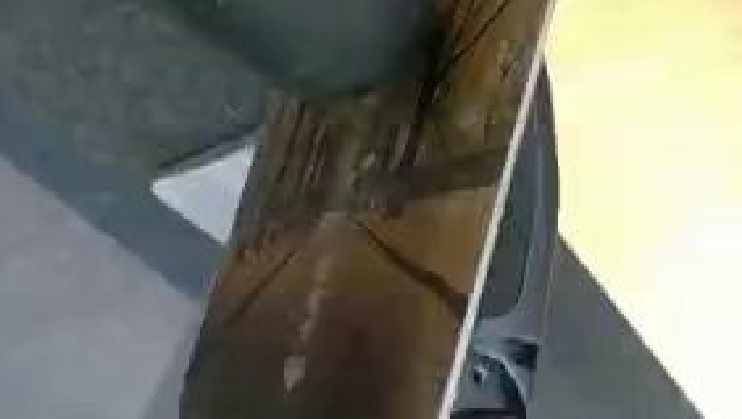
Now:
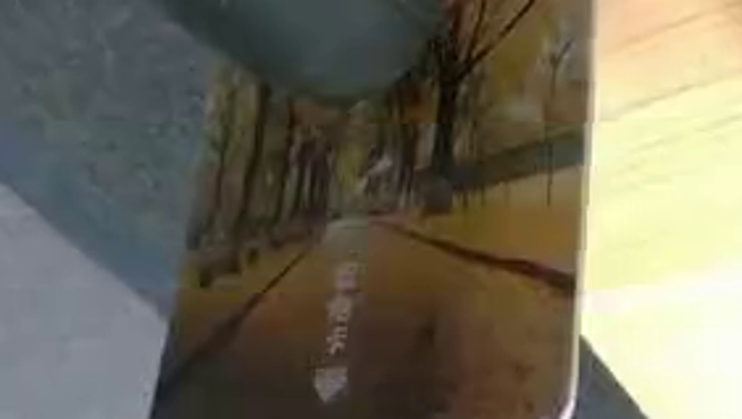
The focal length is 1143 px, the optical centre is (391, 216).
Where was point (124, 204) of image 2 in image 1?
[58, 118]
